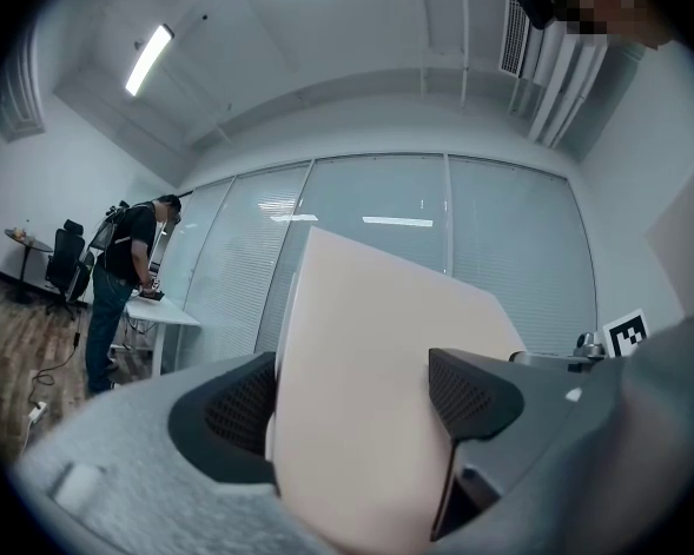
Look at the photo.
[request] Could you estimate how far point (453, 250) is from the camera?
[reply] 0.91 m
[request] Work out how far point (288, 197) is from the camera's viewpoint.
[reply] 1.38 m
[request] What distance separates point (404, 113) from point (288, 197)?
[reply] 1.42 m
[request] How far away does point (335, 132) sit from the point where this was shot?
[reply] 1.46 m
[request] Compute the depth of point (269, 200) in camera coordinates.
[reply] 1.44 m
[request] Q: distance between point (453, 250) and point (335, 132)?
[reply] 1.59 m
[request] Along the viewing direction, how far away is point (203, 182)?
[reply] 2.07 m
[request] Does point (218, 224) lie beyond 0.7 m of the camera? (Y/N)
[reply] Y
